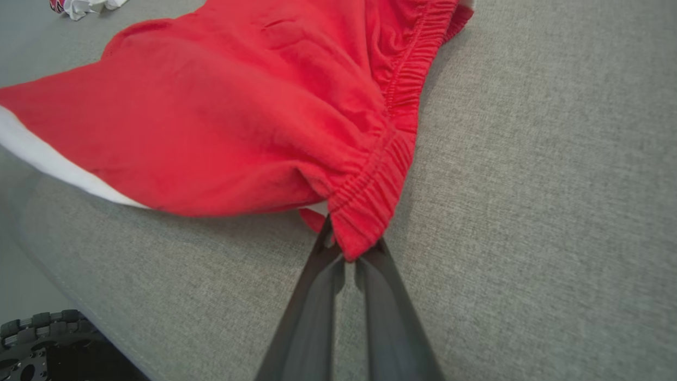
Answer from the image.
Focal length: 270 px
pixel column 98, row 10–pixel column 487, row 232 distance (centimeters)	48
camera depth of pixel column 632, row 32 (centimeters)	16
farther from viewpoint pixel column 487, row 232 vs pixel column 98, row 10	pixel column 98, row 10
